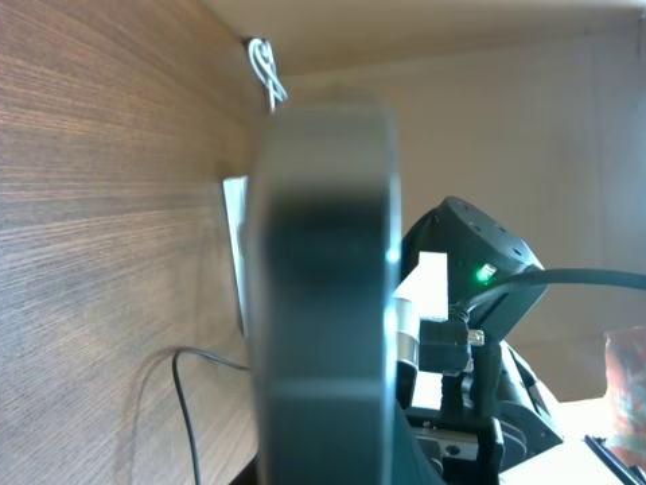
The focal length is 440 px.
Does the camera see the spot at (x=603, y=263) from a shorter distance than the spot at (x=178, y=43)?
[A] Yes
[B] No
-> [B] No
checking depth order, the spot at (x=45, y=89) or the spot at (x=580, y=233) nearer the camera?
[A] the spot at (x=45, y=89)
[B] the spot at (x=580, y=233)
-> [A] the spot at (x=45, y=89)
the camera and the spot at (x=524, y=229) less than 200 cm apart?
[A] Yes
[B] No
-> [A] Yes
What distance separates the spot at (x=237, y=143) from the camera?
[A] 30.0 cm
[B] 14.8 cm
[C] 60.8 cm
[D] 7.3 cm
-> [C] 60.8 cm
